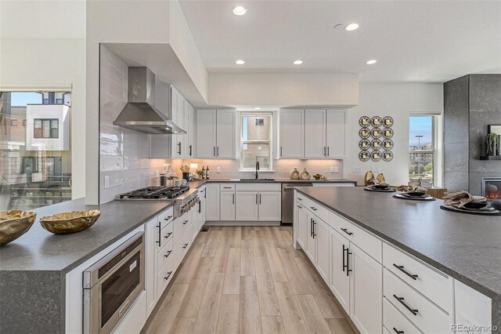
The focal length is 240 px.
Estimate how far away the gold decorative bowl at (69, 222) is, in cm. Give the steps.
Endpoints: (39, 223), (100, 214)
Actual span ≈ 33.3 cm
Span in pixels = √((100 - 39)² + (223 - 214)²) = 62 px
Depth = focal length · actual span / span in pixels = 240 · 33.3 / 62 = 128.9 cm
